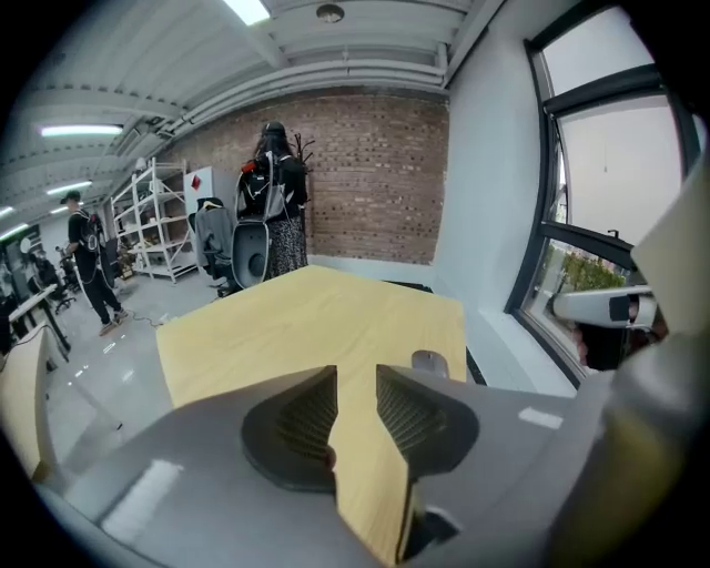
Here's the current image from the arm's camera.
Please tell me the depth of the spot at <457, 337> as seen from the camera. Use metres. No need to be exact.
around 0.32 metres
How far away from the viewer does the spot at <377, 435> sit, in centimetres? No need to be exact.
around 16 centimetres
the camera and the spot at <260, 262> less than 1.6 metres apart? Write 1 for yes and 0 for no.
1
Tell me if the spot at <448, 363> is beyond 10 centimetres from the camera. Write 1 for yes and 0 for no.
1
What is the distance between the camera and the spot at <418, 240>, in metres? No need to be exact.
around 1.97 metres
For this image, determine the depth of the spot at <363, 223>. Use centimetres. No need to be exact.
around 197 centimetres
